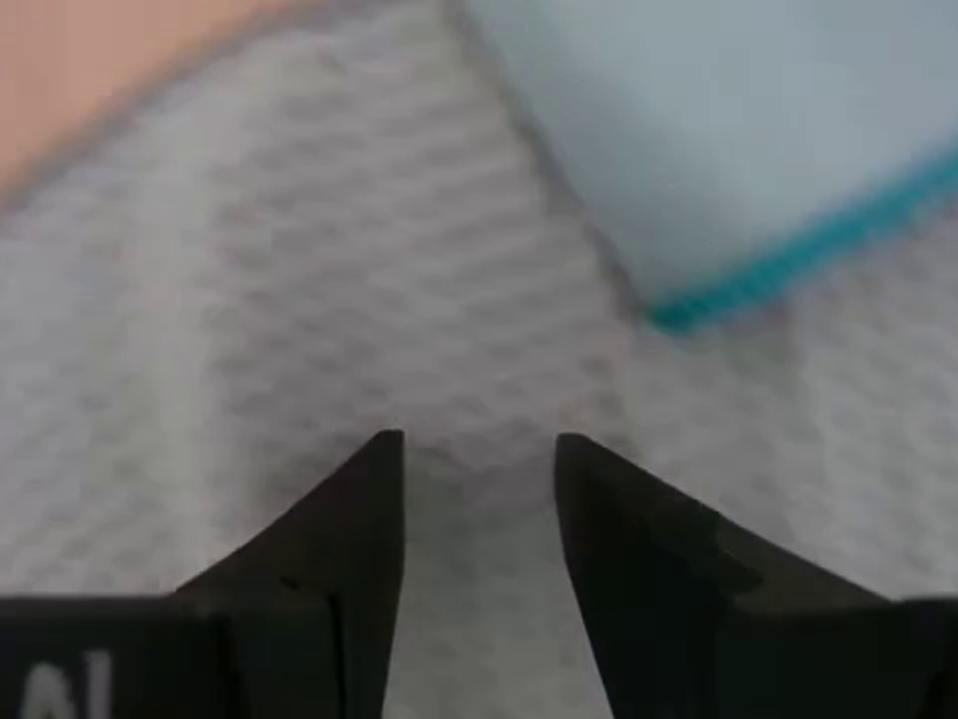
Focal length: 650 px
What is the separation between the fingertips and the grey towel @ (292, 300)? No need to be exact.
~5 cm.
